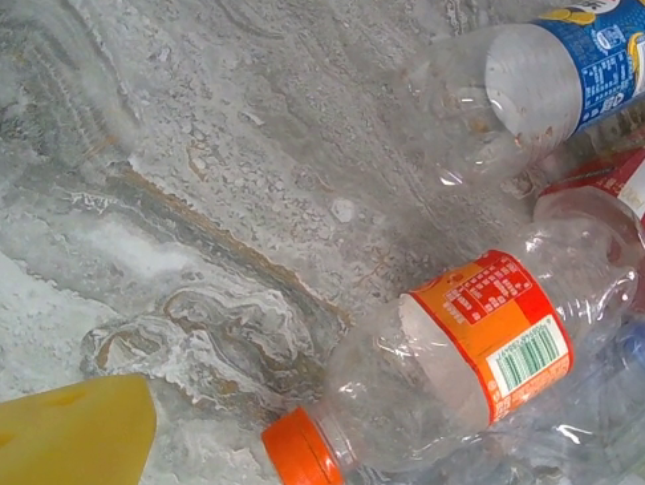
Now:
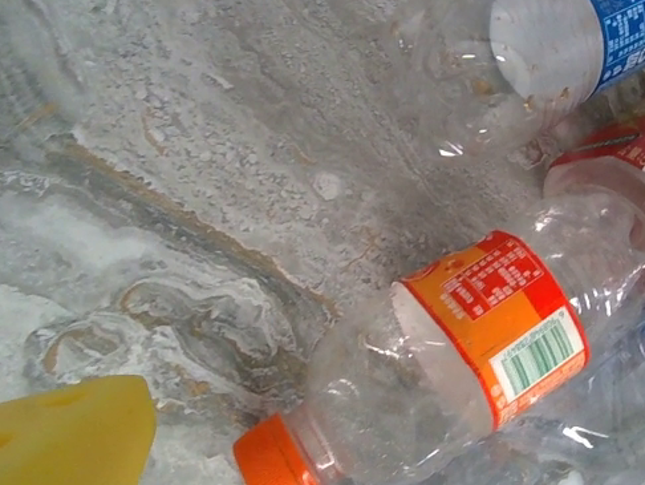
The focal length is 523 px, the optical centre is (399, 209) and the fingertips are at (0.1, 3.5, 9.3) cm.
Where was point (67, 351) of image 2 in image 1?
[117, 349]
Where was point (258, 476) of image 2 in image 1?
[285, 460]
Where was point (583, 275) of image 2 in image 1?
[567, 288]
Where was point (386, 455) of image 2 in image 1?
[397, 440]
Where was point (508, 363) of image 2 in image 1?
[503, 362]
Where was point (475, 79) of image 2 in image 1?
[473, 119]
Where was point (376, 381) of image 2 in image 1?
[386, 378]
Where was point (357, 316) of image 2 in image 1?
[369, 324]
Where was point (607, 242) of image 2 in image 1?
[587, 259]
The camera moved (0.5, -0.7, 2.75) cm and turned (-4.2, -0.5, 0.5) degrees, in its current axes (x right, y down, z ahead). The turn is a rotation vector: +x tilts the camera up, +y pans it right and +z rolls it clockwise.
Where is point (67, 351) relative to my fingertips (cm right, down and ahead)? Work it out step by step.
Same point in image 1: (117, 349)
Lens distortion: small
Corrected for the turn = (117, 349) rotated by (4.2, 0.5, -0.5) degrees = (129, 310)
Disparity in x = 129 − 67 = 62 px
Pixels from centre = 129 − 399 = -270 px
Depth = (focal length × move right − pixels from centre × move ahead) / disparity = (523 × 0.5 − (-270) × 2.75) / 62 = (261.5 − (-742.5)) / 62 = 1004 / 62 = 16.2 cm
Right of the camera ≈ -10.5 cm
Down from the camera ≈ 4.4 cm
Offset = (right, down, depth) − fingertips = (-10.5, 4.4, 16.2) − (0.1, 3.5, 9.3) = (-10.6, 0.9, 6.9) cm
Between the fingers? no
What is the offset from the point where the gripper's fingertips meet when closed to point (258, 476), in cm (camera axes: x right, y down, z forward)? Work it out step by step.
Same point in image 1: (285, 460)
Lens distortion: small
Corrected for the turn = (285, 460) rotated by (4.2, 0.5, -0.5) degrees = (295, 415)
Disparity in y = 415 − 476 = -61 px
Pixels from centre = 415 − 209 = 206 px
Depth = (focal length × move down − pixels from centre × move ahead) / disparity = (523 × (-0.7) − 206 × 2.75) / (-61) = (-366.1 − 566.5) / (-61) = -932.6 / (-61) = 15.3 cm
Right of the camera = (x − centre x) × depth / focal length = (258 − 399) × 15.3 / 523 = -4.1 cm
Down from the camera = (y − centre y) × depth / focal length = (476 − 209) × 15.3 / 523 = 7.8 cm
Offset = (right, down, depth) − fingertips = (-4.1, 7.8, 15.3) − (0.1, 3.5, 9.3) = (-4.2, 4.3, 6.0) cm
Between the fingers? no
